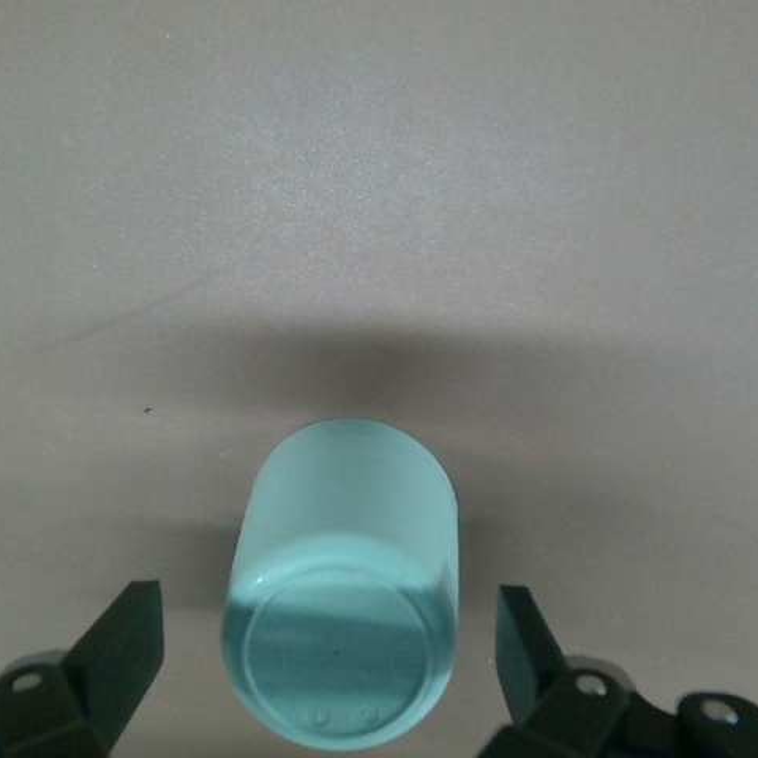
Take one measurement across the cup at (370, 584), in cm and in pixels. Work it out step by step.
Physical size ≈ 5.5 cm
Opposite edges: (231, 584), (457, 584)
Apparent size = 457 - 231 = 226 px
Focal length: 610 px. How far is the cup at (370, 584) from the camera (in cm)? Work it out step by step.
Distance = focal length · physical size / apparent size = 610 · 5.5 / 226 = 14.8 cm
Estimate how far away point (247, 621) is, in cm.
14.1
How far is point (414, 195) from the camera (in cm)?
20.0
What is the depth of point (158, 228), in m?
0.203
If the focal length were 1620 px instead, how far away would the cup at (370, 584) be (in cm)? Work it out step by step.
Distance = focal length · physical size / apparent size = 1620 · 5.5 / 226 = 39.4 cm
